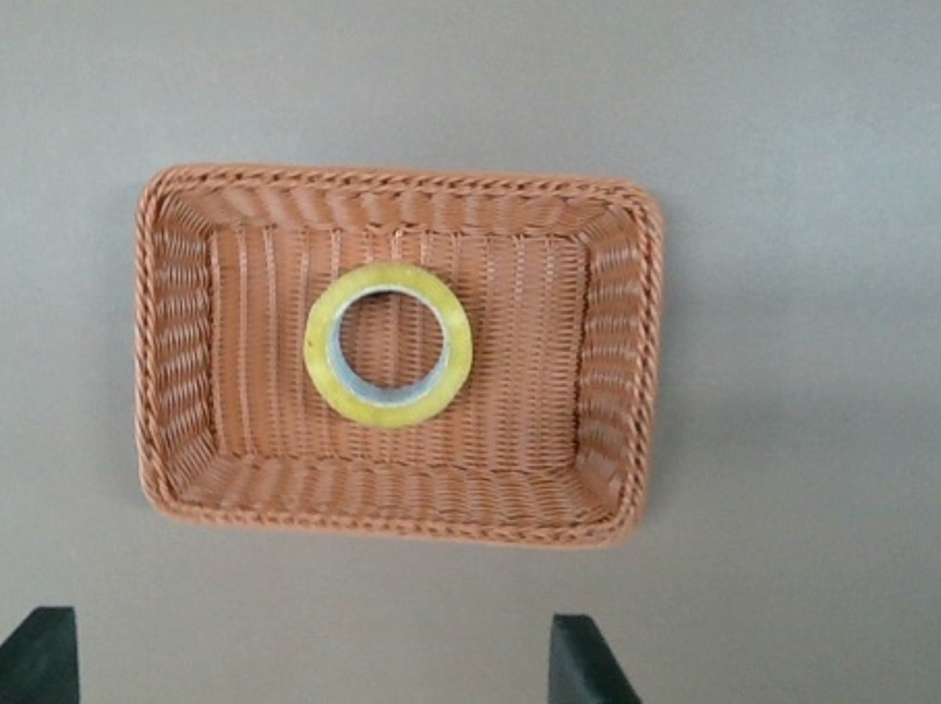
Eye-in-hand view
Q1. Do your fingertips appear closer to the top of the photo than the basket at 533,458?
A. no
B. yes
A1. A

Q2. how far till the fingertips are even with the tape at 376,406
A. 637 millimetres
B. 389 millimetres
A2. B

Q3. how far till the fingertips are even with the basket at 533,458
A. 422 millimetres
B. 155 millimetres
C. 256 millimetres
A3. A

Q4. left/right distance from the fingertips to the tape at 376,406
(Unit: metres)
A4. 0.016 metres to the right.

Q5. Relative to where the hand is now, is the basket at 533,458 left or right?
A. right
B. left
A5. A

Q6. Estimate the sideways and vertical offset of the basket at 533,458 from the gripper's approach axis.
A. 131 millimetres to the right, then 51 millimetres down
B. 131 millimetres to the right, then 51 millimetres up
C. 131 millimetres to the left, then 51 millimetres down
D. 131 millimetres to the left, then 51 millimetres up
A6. A

